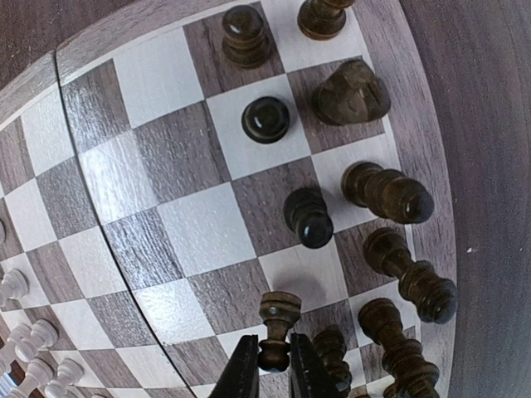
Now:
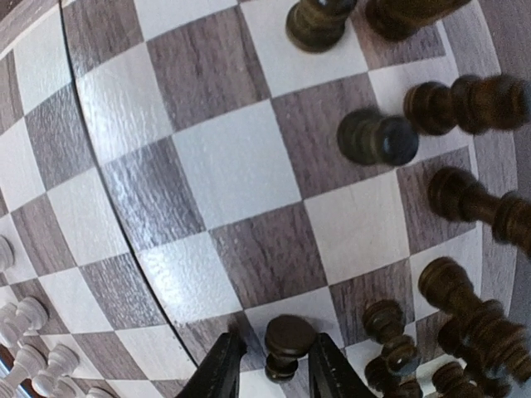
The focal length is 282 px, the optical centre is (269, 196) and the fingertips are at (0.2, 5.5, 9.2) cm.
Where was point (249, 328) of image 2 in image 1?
[220, 348]
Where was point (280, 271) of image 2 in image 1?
[242, 308]
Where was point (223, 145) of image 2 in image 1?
[196, 216]
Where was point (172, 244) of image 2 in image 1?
[161, 286]
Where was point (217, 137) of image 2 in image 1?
[191, 209]
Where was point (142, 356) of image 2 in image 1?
[137, 368]
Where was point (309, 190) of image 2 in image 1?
[262, 250]
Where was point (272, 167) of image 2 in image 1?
[233, 233]
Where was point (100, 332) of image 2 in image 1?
[103, 349]
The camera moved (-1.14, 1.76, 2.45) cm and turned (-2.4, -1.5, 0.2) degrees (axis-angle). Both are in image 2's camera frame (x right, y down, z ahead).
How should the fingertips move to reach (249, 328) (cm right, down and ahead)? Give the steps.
In image 1: (220, 348)
Lens distortion: too large to triangulate
Depth ≈ 9.2 cm
Right of the camera ≈ -0.7 cm
Down from the camera ≈ 4.7 cm
From the fingertips = (right, down, depth) − fingertips = (-0.7, 4.7, 9.2) − (0.2, 5.5, 9.2) = (-0.9, -0.8, 0.0) cm
Would closing now pinch that exact spot? yes
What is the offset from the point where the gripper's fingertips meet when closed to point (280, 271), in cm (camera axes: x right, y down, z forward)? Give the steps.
In image 1: (242, 308)
Lens distortion: small
With the camera's turn undone = (242, 308) rotated by (2.4, 1.5, -0.2) degrees = (250, 294)
Disparity in x = 250 − 280 = -30 px
Pixels from centre = 250 − 269 = -19 px
Depth = (focal length × move right − pixels from centre × move ahead) / disparity = (282 × (-1.14) − (-19) × 2.45) / (-30) = (-321.48 − (-46.55)) / (-30) = -274.93 / (-30) = 9.2 cm
Right of the camera = (x − centre x) × depth / focal length = (280 − 269) × 9.2 / 282 = 0.4 cm
Down from the camera = (y − centre y) × depth / focal length = (271 − 196) × 9.2 / 282 = 2.4 cm
From the fingertips = (right, down, depth) − fingertips = (0.4, 2.4, 9.2) − (0.2, 5.5, 9.2) = (0.2, -3.1, 0.0) cm
Would closing now pinch that exact spot? no
